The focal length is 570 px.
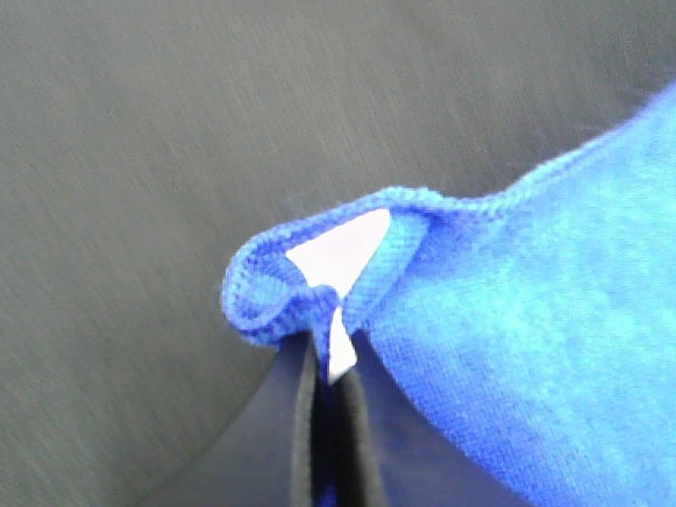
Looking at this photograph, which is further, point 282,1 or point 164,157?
point 282,1

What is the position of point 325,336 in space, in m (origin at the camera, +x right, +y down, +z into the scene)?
(-0.002, 0.016, 0.112)

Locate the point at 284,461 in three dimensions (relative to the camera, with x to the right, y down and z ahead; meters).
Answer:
(-0.007, 0.026, 0.073)

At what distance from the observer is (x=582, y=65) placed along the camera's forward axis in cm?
32.2

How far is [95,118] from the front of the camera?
1.017ft

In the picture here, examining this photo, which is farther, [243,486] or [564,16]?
[564,16]

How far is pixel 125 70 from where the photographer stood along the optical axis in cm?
33.2

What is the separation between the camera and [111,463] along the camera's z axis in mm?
212

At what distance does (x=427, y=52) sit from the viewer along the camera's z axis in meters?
0.334

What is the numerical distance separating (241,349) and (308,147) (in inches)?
4.50

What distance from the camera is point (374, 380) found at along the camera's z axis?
96mm

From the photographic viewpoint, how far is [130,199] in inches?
10.97

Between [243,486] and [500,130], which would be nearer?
[243,486]

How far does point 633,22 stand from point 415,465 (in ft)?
1.161

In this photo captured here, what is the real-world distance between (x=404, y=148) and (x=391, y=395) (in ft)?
0.713

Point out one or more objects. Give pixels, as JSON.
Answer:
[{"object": "towel", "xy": [305, 283]}, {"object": "small white tag", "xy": [339, 252]}]

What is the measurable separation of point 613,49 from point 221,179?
0.767 ft

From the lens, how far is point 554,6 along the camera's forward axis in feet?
1.157
